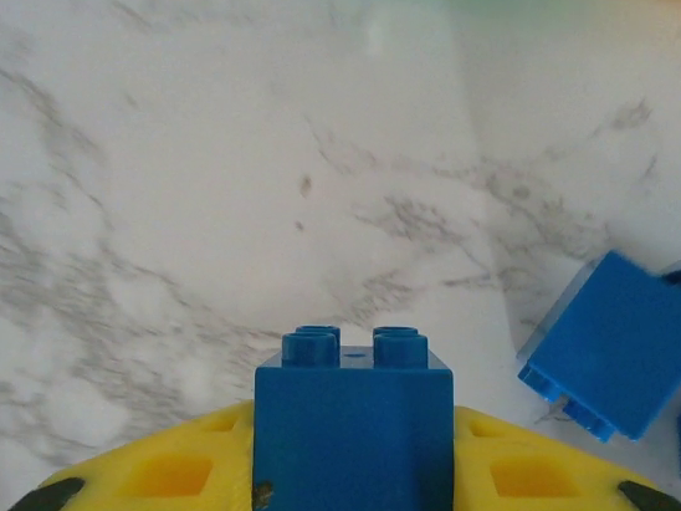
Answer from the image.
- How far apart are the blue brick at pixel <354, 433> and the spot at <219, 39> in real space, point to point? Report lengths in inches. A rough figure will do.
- Roughly 7 in.
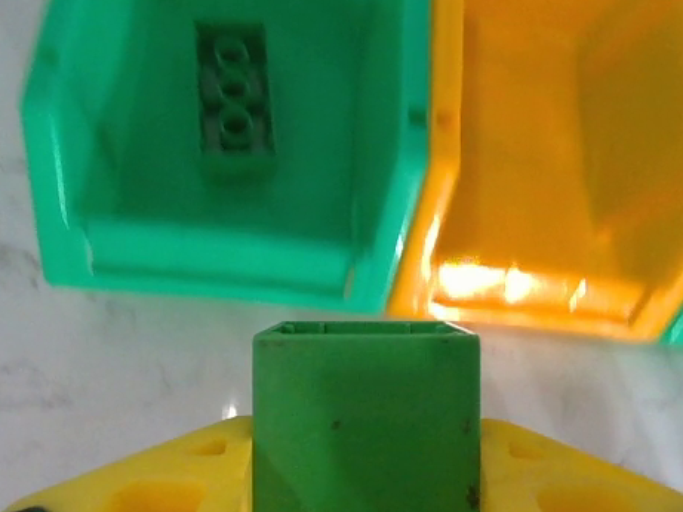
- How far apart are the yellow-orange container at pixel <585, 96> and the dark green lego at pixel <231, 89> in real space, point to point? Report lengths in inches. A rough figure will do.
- Roughly 7 in.
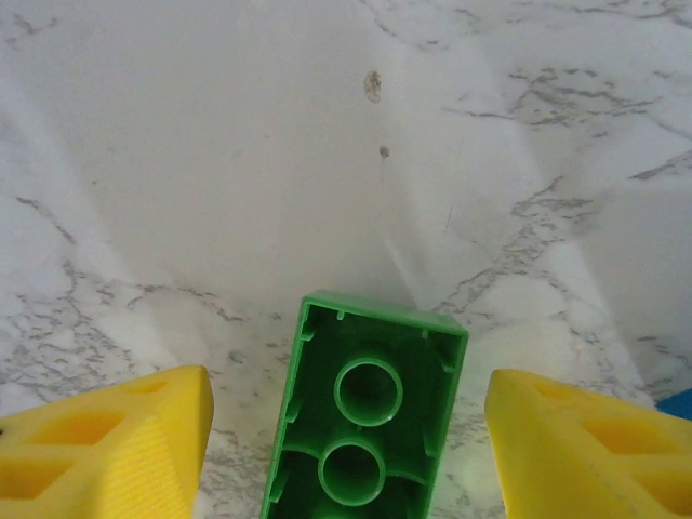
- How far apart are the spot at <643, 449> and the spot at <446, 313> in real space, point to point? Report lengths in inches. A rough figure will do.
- Roughly 2 in.
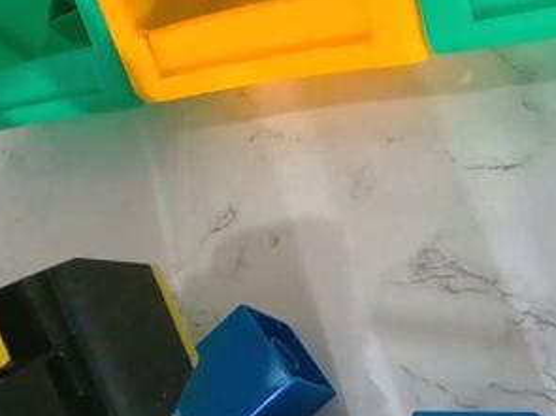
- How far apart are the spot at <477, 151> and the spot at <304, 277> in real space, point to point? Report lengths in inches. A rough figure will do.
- Roughly 3 in.
